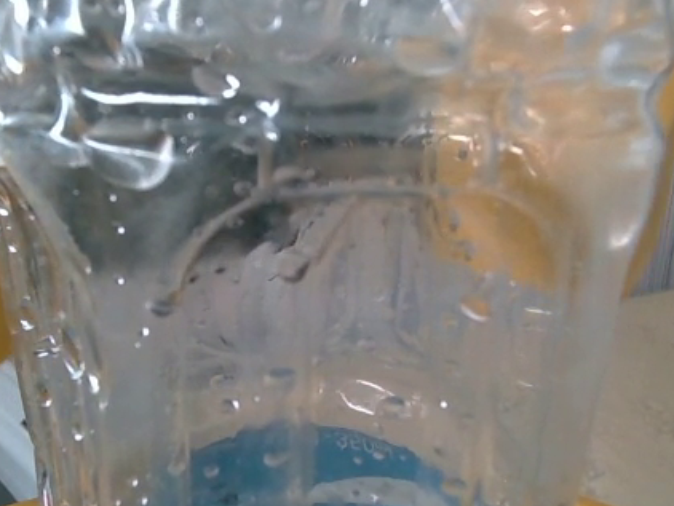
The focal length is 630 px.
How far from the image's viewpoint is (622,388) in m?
0.635

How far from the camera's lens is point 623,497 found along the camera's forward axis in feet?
1.745

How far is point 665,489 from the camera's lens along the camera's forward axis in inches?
20.99

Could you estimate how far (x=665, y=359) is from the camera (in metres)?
0.661

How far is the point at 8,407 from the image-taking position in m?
0.396

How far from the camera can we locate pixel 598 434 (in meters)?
0.591
